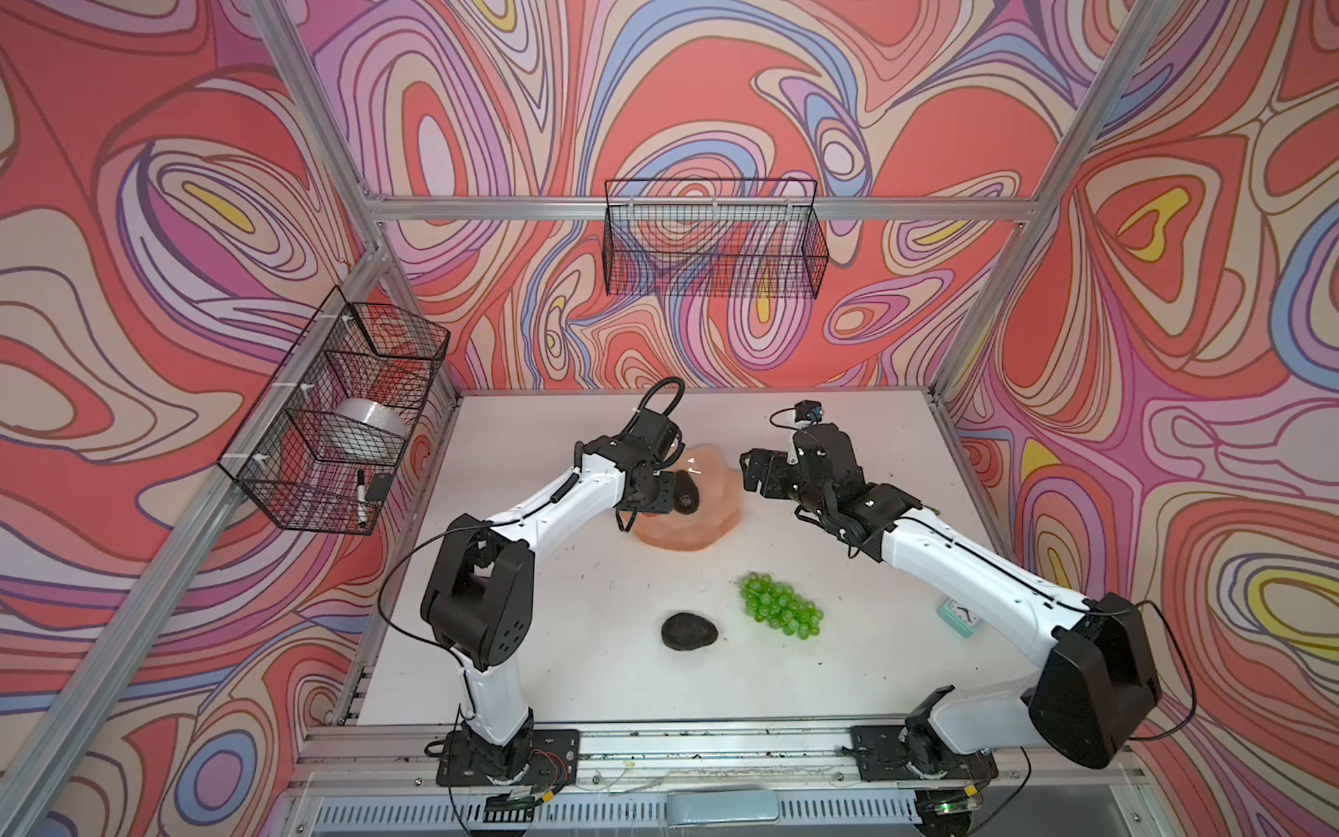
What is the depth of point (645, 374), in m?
1.247
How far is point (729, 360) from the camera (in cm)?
122.5
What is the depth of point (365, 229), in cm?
91.7
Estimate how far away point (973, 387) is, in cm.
116.4
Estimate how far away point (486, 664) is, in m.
0.501
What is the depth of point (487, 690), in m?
0.550
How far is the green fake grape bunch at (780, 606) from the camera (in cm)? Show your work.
Opposite edges: (739, 586), (822, 627)
Real size ≈ 14.9 cm
Apparent size = √((822 − 739)² + (627 − 586)²) = 93 px
Focal length ≈ 510 px
Depth = focal length × real size ÷ apparent size = 510 × 14.9 ÷ 93 = 81.7 cm
